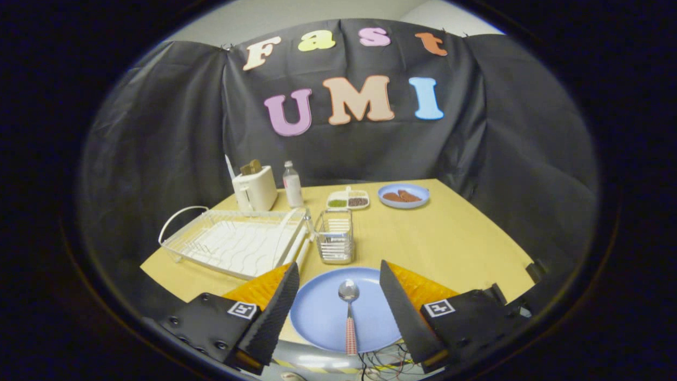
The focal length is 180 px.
Based on this photo, what's the distance between pixel [429, 99] and pixel [269, 197], in metres?
~0.936 meters

depth from camera for pixel [360, 265]
Use metres.
~0.353 meters

For pixel [388, 109] and pixel [395, 204], whose distance to the camera is larger?
pixel [388, 109]

If you stretched a string from pixel [395, 204] straight to pixel [360, 265], how long would it be, in metres?
~0.287 meters

From where this photo was taken, how far away is pixel [269, 197], in metres?
~0.643 meters

What is the Euclidean distance between pixel [447, 277] and pixel [388, 109], in metres?
~0.843 meters

